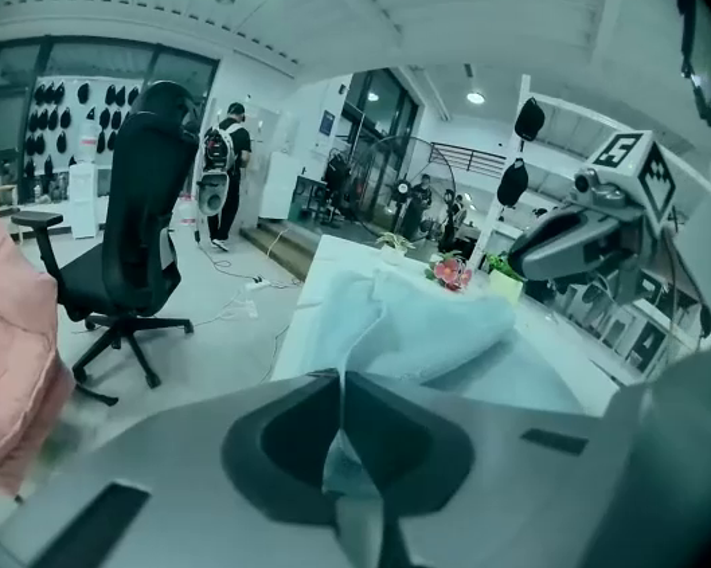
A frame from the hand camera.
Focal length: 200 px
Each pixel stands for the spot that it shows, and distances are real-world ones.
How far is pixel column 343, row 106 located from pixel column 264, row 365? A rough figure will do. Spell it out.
Four hundred ninety-nine centimetres.
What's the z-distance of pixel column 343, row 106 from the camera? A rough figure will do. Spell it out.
Three hundred fifty-one centimetres.
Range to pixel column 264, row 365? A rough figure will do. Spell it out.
Ninety-five centimetres.
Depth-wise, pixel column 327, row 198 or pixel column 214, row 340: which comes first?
Pixel column 214, row 340.
